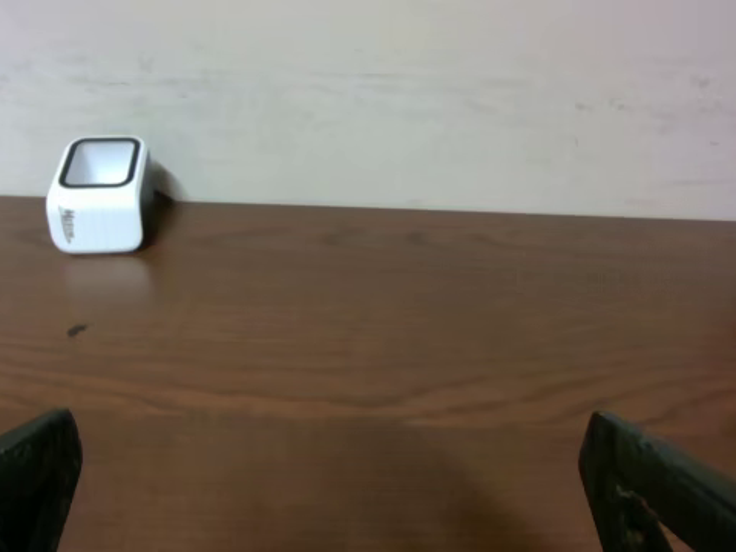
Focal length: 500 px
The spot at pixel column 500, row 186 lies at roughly 61.0 cm from the camera.
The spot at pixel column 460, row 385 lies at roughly 35.5 cm from the camera.
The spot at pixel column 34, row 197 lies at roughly 58.2 cm from the camera.
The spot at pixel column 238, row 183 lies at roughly 59.3 cm from the camera.
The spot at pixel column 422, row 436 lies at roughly 31.3 cm from the camera.
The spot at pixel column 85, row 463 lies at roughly 27.2 cm from the camera.
